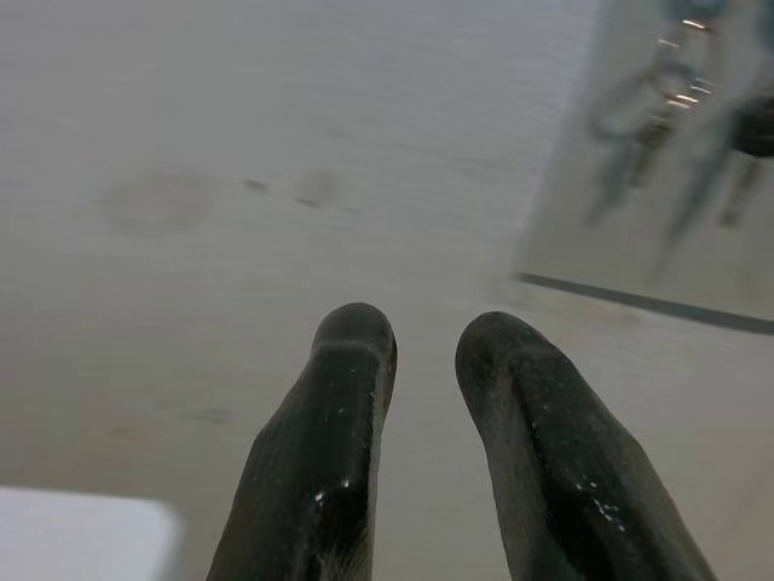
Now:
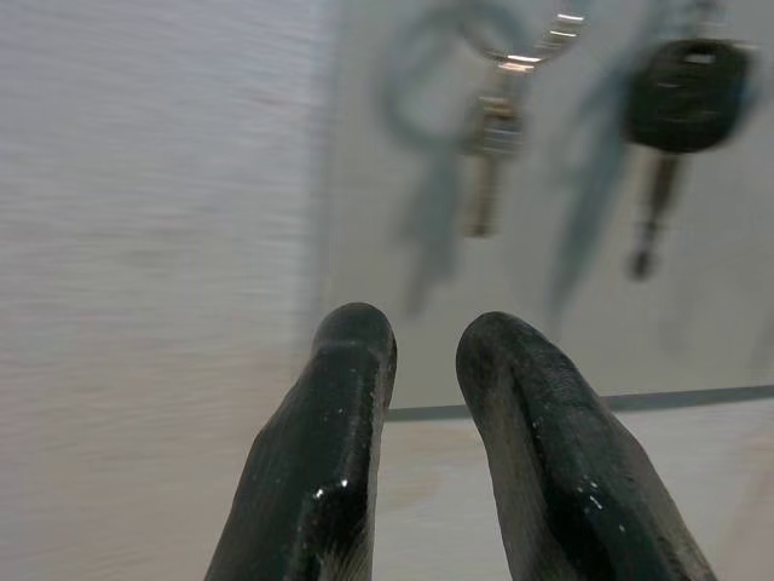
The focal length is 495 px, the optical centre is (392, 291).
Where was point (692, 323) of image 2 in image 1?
out of view
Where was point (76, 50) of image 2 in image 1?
[536, 72]
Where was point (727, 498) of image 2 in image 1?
out of view
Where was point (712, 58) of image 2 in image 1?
out of view
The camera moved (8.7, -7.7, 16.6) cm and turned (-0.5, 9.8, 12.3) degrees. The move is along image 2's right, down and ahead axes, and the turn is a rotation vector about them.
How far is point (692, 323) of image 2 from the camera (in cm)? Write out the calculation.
In image 1: out of view, so can't triangulate
Depth by eye ~ 21.5 cm
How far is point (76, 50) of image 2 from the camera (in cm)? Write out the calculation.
In image 1: (536, 72)
Lens distortion: small
Without the rotation = (536, 72) rotated by (0.5, -9.8, -12.3) degrees = (400, 56)
Shift in x = 400 - 76 = 324 px
Pixels from centre = 400 - 392 = 8 px
Depth = (focal length * move right - pixels from centre * move ahead) / shift = (495 * 8.7 - 8 * 16.6) / 324 = (4306.5 - 132.8) / 324 = 4173.7 / 324 = 12.9 cm
